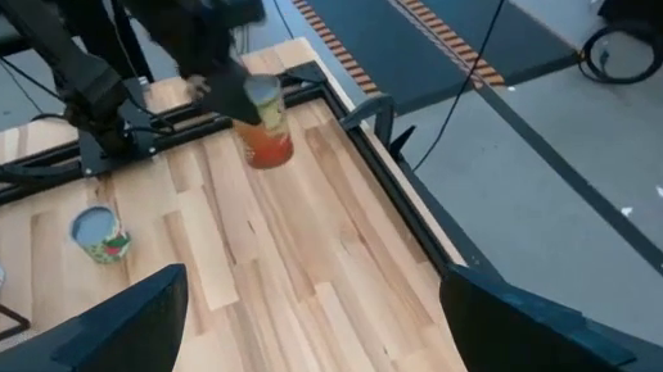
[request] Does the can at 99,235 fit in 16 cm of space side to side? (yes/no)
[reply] Yes.
